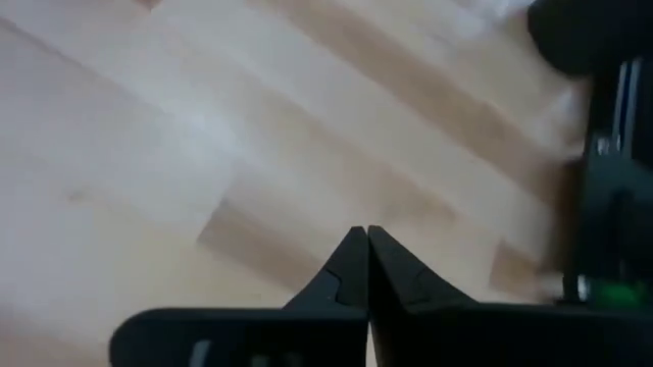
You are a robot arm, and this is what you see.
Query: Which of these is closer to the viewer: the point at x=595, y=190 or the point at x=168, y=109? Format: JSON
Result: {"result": "point at x=168, y=109"}
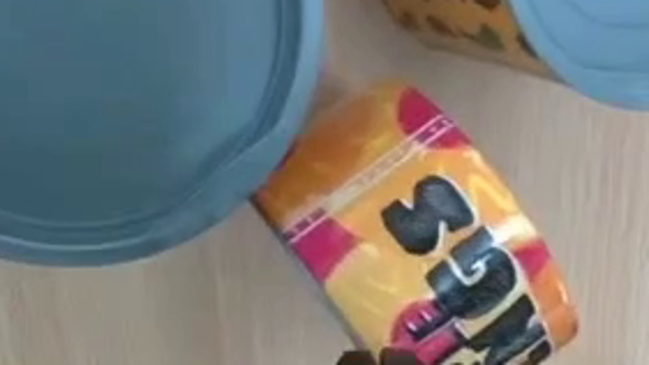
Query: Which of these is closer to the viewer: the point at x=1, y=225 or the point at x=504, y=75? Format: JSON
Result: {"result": "point at x=1, y=225"}
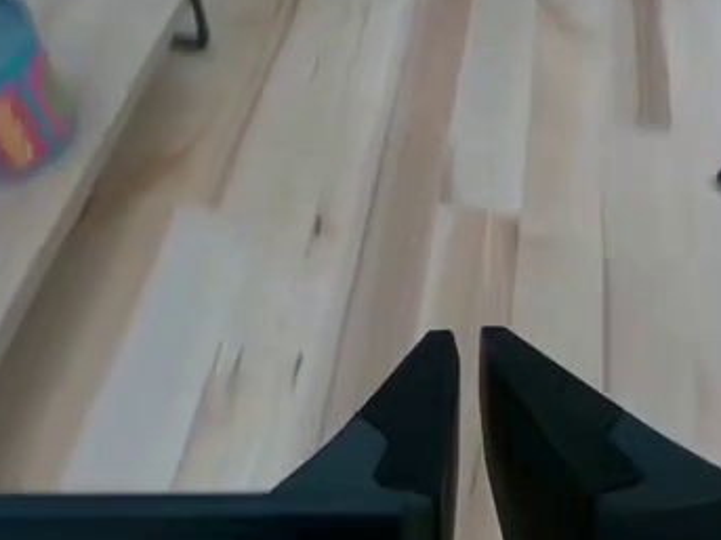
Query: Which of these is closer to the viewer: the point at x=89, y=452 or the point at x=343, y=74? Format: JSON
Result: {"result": "point at x=89, y=452"}
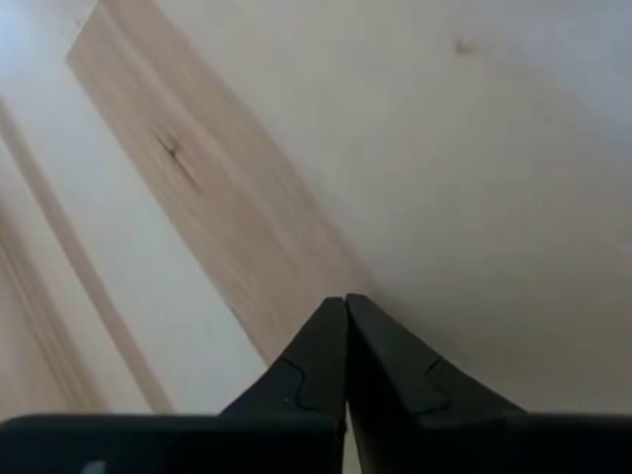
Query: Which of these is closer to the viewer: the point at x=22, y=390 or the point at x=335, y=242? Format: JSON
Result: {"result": "point at x=335, y=242"}
